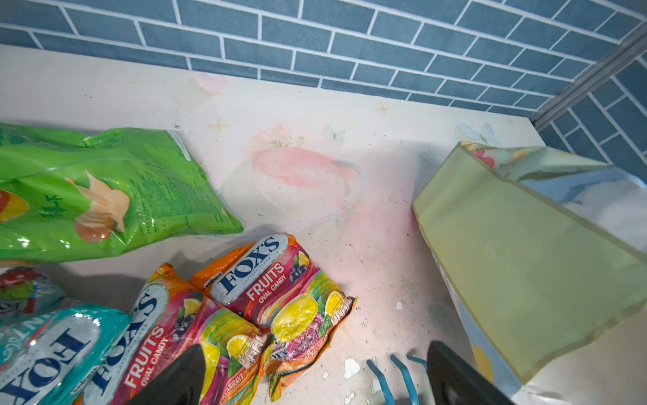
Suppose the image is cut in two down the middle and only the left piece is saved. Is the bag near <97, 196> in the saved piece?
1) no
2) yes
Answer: 2
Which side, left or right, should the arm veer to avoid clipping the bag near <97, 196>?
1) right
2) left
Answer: 1
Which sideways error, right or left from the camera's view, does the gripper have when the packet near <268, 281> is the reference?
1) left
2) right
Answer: 2
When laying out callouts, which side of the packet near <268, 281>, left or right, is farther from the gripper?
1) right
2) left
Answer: 2
